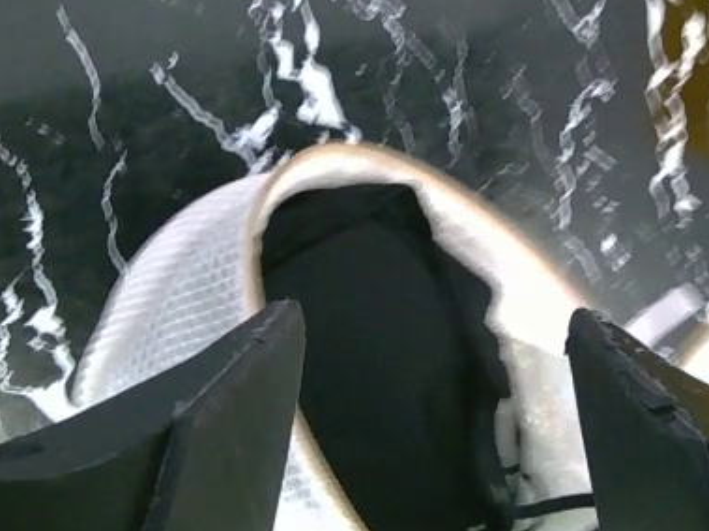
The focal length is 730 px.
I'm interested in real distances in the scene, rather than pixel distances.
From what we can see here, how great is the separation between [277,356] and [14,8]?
22.2cm

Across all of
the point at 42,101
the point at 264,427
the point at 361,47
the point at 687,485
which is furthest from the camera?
the point at 361,47

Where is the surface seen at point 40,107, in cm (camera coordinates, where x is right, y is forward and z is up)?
(-11.8, 28.8, 6.0)

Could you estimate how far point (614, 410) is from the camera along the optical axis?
0.357ft

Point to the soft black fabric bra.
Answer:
(390, 369)

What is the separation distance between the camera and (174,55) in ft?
0.990

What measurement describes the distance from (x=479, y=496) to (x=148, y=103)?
0.655 ft

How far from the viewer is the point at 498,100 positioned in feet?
1.137

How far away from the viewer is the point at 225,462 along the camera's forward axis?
105mm

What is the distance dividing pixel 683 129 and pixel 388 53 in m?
0.176

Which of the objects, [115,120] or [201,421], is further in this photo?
[115,120]

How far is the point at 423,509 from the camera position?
26.7cm

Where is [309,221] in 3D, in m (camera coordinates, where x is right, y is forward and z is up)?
(-0.015, 0.265, 0.016)

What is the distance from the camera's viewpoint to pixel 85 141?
0.293 metres

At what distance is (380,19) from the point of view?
0.327 m

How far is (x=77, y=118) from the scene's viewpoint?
293 millimetres

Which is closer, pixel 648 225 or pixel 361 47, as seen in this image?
pixel 361 47
